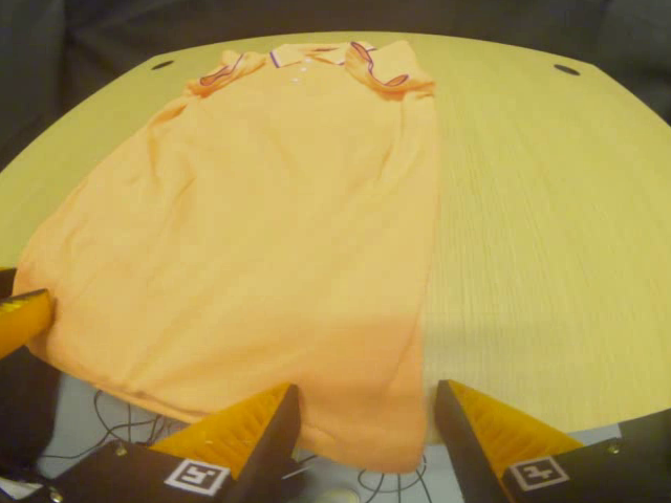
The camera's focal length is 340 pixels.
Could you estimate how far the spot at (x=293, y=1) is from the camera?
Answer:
approx. 21.6 inches
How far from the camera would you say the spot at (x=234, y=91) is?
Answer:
approx. 14.7 inches
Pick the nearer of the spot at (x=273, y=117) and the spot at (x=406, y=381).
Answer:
the spot at (x=406, y=381)
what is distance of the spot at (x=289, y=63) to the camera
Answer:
approx. 17.1 inches
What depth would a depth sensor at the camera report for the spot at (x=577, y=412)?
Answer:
approx. 4.7 inches
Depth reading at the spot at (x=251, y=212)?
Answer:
approx. 9.0 inches
